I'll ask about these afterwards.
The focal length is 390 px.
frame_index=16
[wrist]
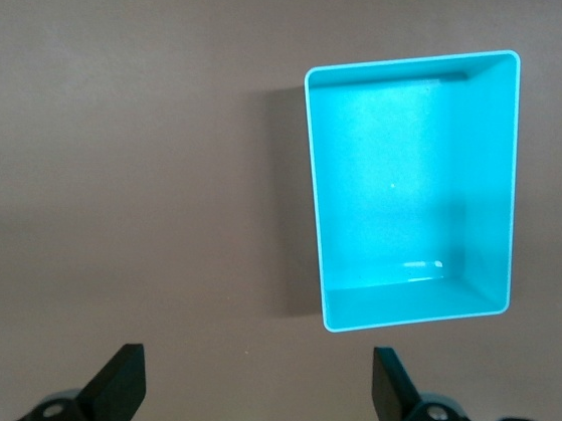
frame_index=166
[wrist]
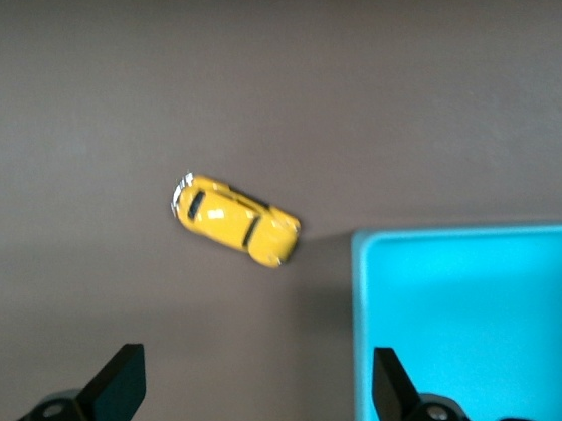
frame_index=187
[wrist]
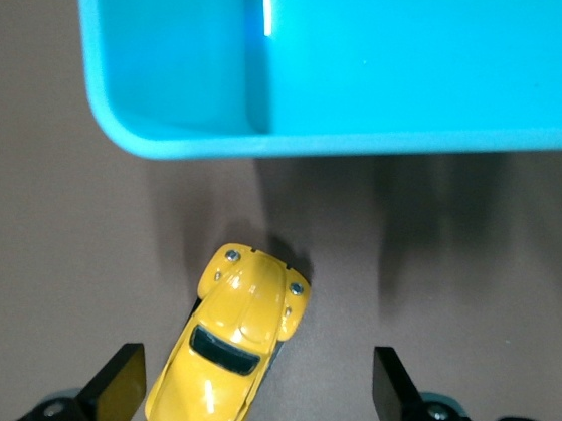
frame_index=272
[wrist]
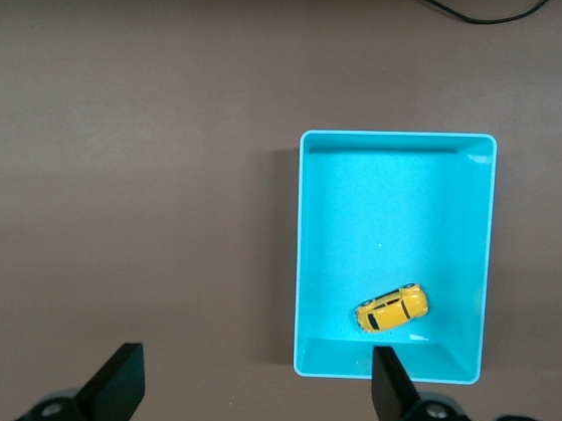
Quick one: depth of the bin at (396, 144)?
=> 54.7cm
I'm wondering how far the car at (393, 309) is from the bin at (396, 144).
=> 23.7cm
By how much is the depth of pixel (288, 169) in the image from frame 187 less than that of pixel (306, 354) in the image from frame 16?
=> 43.4cm
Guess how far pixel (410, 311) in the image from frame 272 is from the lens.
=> 56.4cm
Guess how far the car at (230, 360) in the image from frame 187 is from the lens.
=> 16.1cm
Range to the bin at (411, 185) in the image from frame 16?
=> 55.6cm
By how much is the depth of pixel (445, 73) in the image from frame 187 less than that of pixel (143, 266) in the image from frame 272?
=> 45.7cm
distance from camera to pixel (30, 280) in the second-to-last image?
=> 20.2cm
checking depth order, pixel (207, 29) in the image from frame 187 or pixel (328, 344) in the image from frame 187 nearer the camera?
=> pixel (207, 29) in the image from frame 187
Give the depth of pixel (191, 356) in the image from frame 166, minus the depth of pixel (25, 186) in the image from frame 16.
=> -18.5cm
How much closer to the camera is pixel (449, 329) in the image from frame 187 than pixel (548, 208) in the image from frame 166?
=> 16.3cm
